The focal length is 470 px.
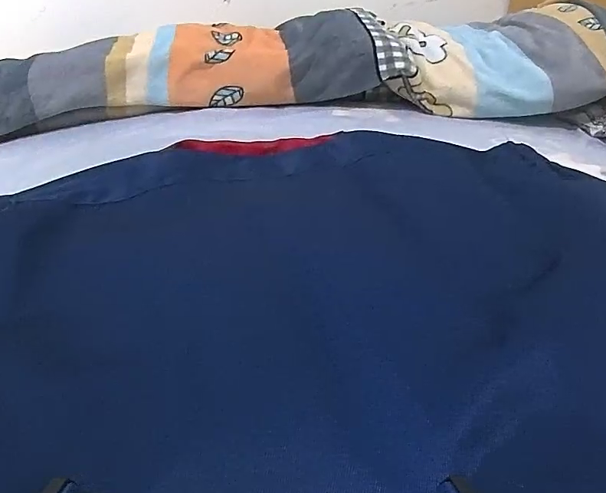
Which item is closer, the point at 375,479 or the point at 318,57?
the point at 375,479

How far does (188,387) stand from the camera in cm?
13.0

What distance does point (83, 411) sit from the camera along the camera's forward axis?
0.394ft

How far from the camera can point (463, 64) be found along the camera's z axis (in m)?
0.665

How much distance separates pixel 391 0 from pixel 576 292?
123.1 centimetres

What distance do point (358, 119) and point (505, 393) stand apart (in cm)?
50.4

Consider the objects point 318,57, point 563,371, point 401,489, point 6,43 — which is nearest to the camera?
point 401,489

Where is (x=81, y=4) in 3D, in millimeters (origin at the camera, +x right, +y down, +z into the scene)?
(-508, -626, 969)

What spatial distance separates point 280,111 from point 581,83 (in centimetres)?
48.6

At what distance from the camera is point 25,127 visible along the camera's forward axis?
1.994 feet

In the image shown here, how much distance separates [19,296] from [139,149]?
33.9 centimetres

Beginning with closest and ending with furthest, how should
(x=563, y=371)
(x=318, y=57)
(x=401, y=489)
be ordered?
1. (x=401, y=489)
2. (x=563, y=371)
3. (x=318, y=57)

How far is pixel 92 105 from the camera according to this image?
24.18 inches

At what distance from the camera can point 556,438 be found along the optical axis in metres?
0.121

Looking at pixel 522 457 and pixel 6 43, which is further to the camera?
pixel 6 43

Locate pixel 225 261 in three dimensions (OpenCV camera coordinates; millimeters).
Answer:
(-29, 5, 180)

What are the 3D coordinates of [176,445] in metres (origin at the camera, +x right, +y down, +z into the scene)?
(-0.033, 0.051, 0.113)

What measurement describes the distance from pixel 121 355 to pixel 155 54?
58.5 centimetres

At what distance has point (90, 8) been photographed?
981mm

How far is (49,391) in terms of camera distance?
0.413ft

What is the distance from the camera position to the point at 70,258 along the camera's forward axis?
0.186m

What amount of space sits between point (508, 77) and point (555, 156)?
235 mm

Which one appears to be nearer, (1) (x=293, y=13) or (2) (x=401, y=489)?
(2) (x=401, y=489)
